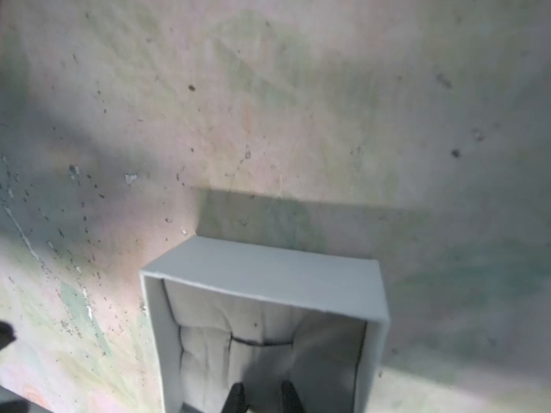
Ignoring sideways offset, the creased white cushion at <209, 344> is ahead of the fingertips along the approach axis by 0.01 m.
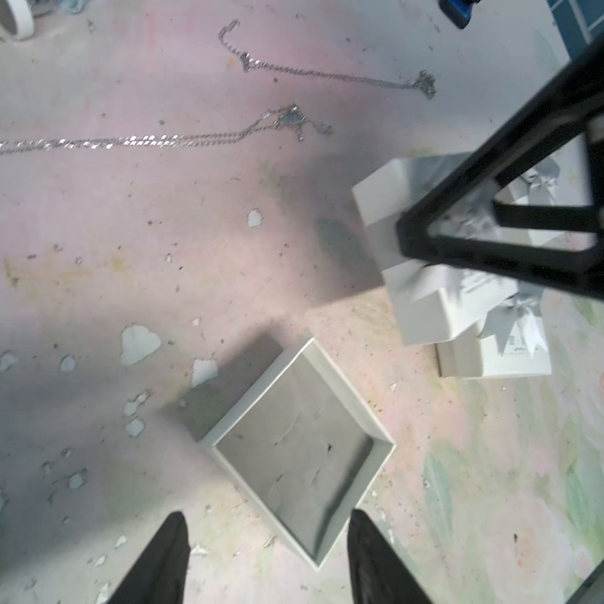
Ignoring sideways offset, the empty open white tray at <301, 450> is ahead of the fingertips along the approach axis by 0.07 m.
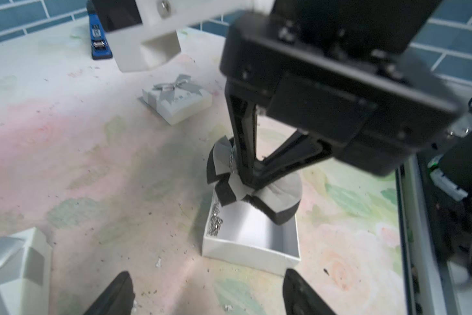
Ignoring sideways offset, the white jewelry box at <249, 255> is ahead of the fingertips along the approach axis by 0.05 m.
